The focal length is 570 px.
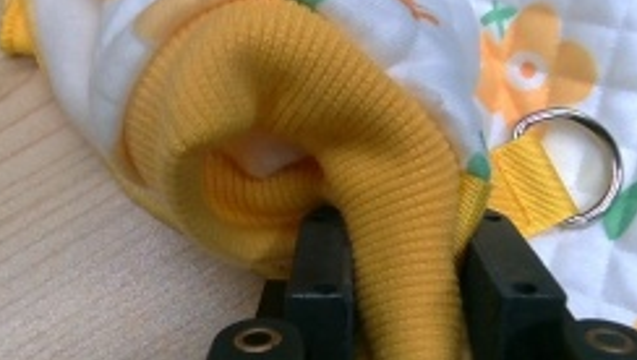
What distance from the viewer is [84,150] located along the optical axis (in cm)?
12.7

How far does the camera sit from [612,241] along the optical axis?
0.113 meters

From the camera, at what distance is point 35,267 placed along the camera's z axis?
116 millimetres

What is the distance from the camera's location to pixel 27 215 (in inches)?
4.74

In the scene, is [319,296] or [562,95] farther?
[562,95]

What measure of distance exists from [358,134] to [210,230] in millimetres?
28

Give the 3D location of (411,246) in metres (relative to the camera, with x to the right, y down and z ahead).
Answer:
(0.014, 0.010, 0.083)

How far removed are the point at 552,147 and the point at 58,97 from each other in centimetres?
10.7

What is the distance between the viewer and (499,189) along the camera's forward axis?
11.0 centimetres

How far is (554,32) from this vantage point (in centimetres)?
11.9

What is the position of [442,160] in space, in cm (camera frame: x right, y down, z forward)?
(1.8, -0.3, 8.4)

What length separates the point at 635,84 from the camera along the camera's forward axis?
0.114 meters

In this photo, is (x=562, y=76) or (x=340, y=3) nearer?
(x=340, y=3)

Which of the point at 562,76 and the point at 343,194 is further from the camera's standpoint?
the point at 562,76

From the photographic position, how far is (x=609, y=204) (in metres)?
0.114

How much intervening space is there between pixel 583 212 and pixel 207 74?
82 mm

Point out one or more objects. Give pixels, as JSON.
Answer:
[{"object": "metal ring", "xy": [570, 165]}]

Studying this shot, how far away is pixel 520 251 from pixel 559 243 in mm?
38
